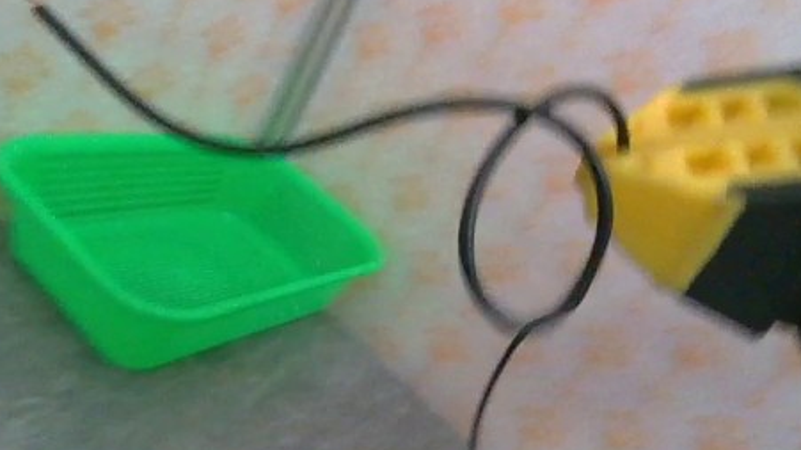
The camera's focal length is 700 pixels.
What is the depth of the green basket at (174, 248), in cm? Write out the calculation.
Physical span ≈ 37.7 cm
Edges: (15, 251), (380, 251)
Span in the image = 380 - 15 = 365 px
Depth = focal length · physical span / span in the image = 700 · 37.7 / 365 = 72.3 cm
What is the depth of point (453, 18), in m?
0.78
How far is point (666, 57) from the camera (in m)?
0.68
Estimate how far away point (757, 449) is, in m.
0.67
